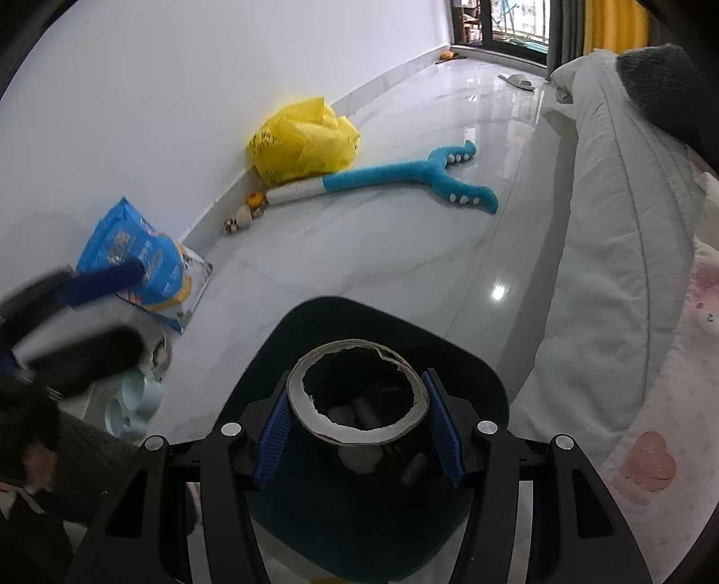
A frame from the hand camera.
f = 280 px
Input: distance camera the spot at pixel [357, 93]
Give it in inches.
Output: 36
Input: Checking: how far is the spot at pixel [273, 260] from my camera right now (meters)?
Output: 0.67
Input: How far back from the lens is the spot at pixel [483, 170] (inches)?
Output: 26
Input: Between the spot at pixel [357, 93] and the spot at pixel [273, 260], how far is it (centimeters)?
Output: 83
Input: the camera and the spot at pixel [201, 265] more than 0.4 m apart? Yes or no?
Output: yes
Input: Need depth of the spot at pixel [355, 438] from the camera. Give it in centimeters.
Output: 10
